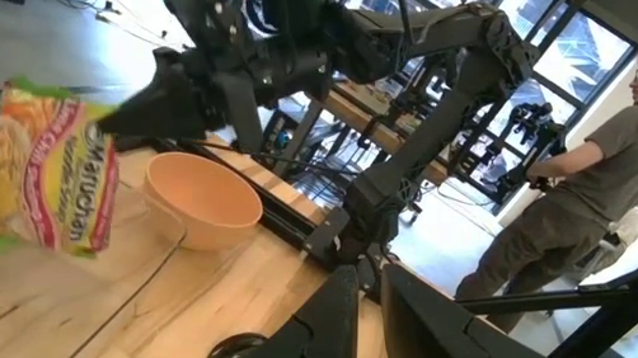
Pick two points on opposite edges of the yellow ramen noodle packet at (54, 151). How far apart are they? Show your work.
Real size ≈ 12.9 cm
Endpoints: (42, 245), (63, 91)
Size in pixels = √((63 − 42)² + (245 − 91)²) = 155 px
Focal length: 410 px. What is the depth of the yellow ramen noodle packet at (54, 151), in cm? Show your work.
Depth = focal length × real size ÷ size in pixels = 410 × 12.9 ÷ 155 = 34.1 cm
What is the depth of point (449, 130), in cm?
58.0
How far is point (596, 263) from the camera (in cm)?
321.9
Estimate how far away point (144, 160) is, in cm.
62.1
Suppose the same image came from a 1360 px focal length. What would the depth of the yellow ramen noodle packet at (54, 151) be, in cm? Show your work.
Depth = focal length × real size ÷ size in pixels = 1360 × 12.9 ÷ 155 = 113.2 cm
